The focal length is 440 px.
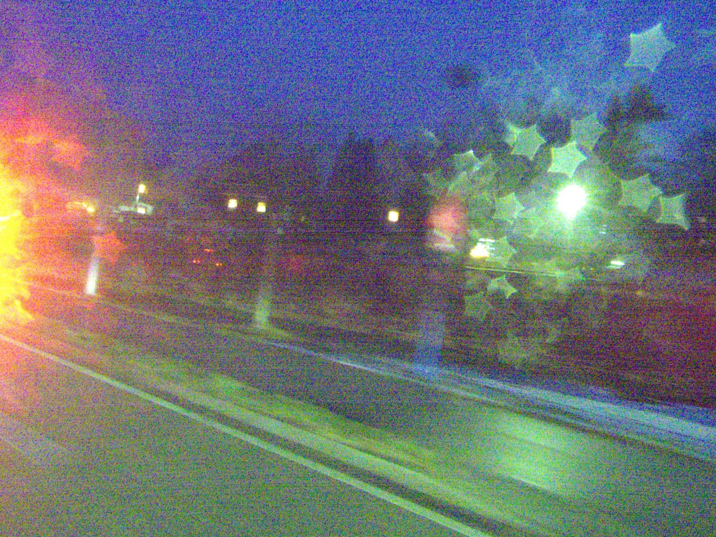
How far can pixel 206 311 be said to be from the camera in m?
15.2

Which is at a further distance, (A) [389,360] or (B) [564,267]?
(B) [564,267]

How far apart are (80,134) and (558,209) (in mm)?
36495

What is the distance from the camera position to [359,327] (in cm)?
1653

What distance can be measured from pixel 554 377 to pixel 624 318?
4.04 m

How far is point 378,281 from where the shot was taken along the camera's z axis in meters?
16.8

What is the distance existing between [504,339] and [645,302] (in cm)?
445

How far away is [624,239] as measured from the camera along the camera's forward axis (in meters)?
33.9

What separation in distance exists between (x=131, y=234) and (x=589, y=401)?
19381 millimetres

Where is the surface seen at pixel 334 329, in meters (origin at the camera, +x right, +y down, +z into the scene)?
(-0.89, 2.20, 16.37)

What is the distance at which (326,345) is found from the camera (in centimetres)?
1070

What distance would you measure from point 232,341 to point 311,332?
5.59m

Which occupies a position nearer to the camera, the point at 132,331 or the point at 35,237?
the point at 132,331

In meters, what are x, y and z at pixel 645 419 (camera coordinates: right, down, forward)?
(5.18, 2.62, 8.06)

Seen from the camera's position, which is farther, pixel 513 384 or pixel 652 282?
pixel 652 282

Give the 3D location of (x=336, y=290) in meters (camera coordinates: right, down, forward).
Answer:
(-0.84, 0.82, 17.07)

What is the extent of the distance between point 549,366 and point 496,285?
308 cm

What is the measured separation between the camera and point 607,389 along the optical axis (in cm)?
1134

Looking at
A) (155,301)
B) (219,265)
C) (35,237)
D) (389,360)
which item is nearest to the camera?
(389,360)

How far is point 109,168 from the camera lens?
12.7m

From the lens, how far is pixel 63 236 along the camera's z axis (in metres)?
21.1

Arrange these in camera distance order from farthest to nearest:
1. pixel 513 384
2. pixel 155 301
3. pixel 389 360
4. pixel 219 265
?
pixel 219 265
pixel 155 301
pixel 389 360
pixel 513 384

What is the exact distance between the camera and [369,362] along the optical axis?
9178 mm
